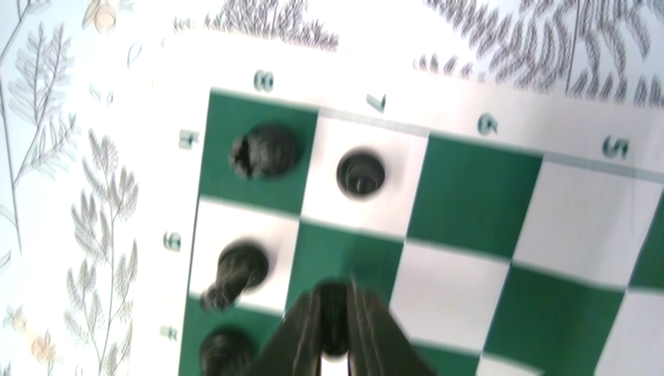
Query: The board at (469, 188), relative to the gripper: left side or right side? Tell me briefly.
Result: Right, as far as I can tell.
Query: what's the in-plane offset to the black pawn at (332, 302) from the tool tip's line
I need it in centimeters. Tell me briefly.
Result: 0.2 cm to the left and 0.5 cm up, roughly.
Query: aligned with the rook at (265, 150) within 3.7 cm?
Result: No
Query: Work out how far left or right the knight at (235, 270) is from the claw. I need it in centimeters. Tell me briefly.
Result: Approximately 3.3 cm to the left.
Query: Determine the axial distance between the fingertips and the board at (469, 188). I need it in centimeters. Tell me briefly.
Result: Around 3.1 cm to go.
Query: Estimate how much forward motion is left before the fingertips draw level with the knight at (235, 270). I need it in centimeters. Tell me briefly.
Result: It's 1.1 cm.
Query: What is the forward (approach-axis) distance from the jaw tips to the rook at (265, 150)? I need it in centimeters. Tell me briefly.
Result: About 1.3 cm.
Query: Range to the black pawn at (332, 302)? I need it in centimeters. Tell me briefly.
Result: Approximately 9.1 cm.
